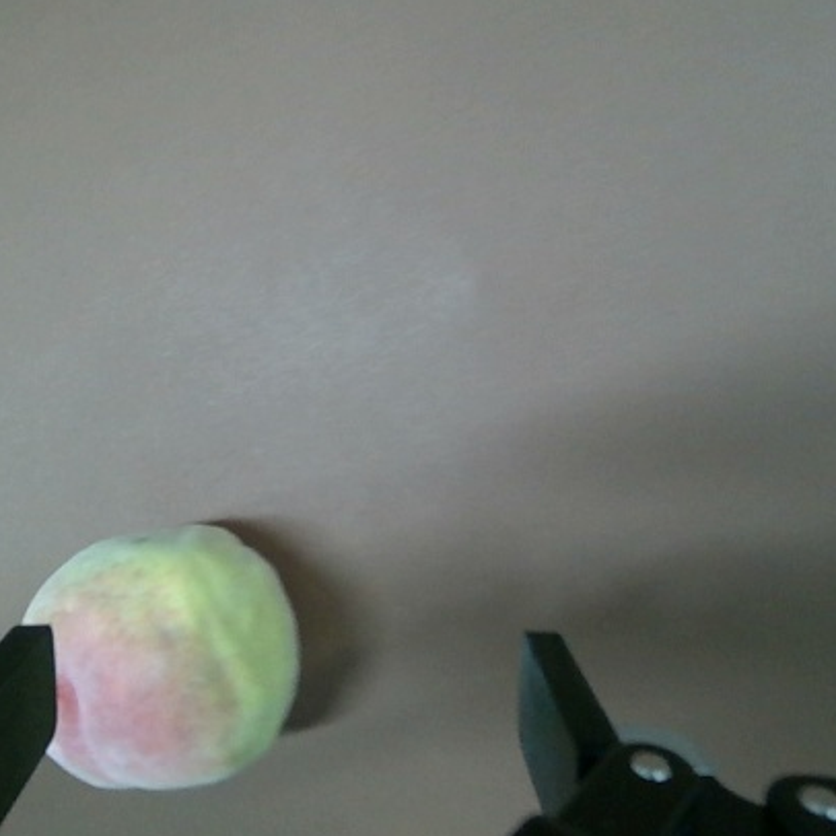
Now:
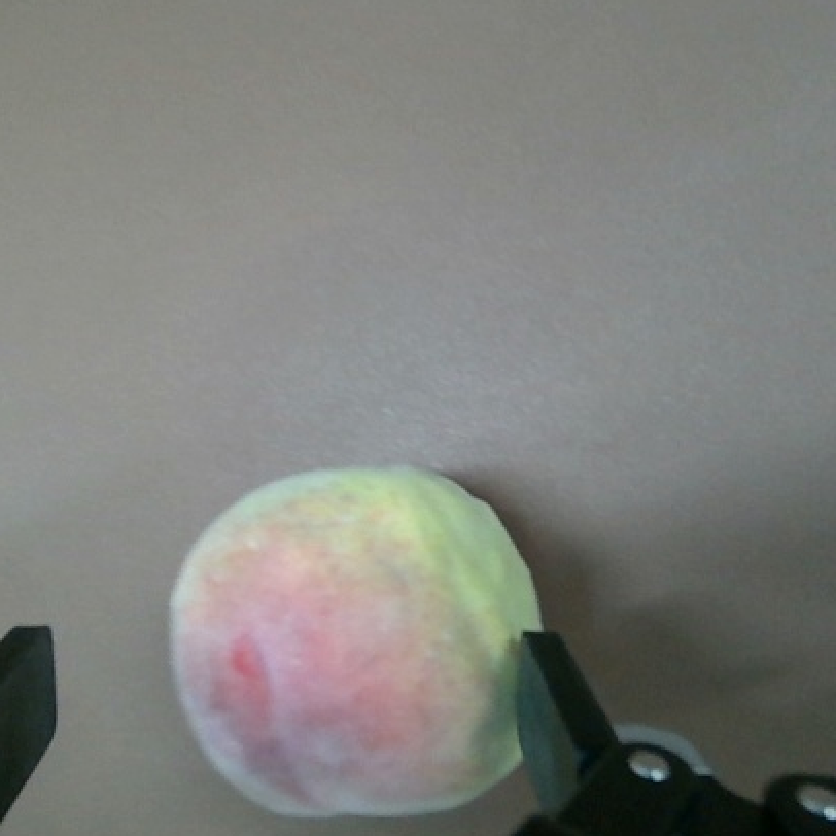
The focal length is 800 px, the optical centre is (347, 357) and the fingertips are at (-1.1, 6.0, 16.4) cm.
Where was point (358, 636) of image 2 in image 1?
[136, 680]
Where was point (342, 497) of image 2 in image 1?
[135, 572]
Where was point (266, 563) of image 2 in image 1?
[77, 623]
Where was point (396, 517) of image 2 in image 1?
[170, 591]
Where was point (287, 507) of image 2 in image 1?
[95, 578]
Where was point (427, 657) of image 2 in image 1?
[184, 694]
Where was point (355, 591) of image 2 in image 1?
[135, 649]
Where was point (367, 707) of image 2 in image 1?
[141, 728]
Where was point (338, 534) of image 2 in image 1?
[127, 604]
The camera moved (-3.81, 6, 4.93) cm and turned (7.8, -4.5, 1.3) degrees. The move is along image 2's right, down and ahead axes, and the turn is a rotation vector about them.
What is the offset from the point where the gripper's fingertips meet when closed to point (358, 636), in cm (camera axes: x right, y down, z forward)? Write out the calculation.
Same point in image 1: (136, 680)
Lens distortion: small
With the camera's turn undone = (136, 680) rotated by (-7.8, 4.5, -1.3) degrees = (199, 812)
Shift in y = 812 - 636 = 176 px
Pixels from centre = 812 - 357 = 455 px
Depth = (focal length * move down - pixels from centre * move ahead) / shift = (800 * 6 - 455 * 4.93) / 176 = (4800 - 2243.15) / 176 = 2556.85 / 176 = 14.5 cm
Right of the camera = (x - centre x) * depth / focal length = (358 - 347) * 14.5 / 800 = 0.2 cm
Down from the camera = (y - centre y) * depth / focal length = (636 - 357) * 14.5 / 800 = 5.1 cm
From the fingertips = (right, down, depth) - fingertips = (0.2, 5.1, 14.5) - (-1.1, 6.0, 16.4) = (1.3, -0.9, -1.9) cm
Between the fingers? maybe
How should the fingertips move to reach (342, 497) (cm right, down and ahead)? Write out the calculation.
Same point in image 1: (135, 572)
Lens distortion: small
With the camera's turn undone = (135, 572) rotated by (-7.8, 4.5, -1.3) degrees = (199, 693)
Shift in y = 693 - 497 = 196 px
Pixels from centre = 693 - 357 = 336 px
Depth = (focal length * move down - pixels from centre * move ahead) / shift = (800 * 6 - 336 * 4.93) / 196 = (4800 - 1656.48) / 196 = 3143.52 / 196 = 16.0 cm
Right of the camera = (x - centre x) * depth / focal length = (342 - 347) * 16.0 / 800 = -0.1 cm
Down from the camera = (y - centre y) * depth / focal length = (497 - 357) * 16.0 / 800 = 2.8 cm
From the fingertips = (right, down, depth) - fingertips = (-0.1, 2.8, 16.0) - (-1.1, 6.0, 16.4) = (1.0, -3.2, -0.4) cm
Between the fingers? no
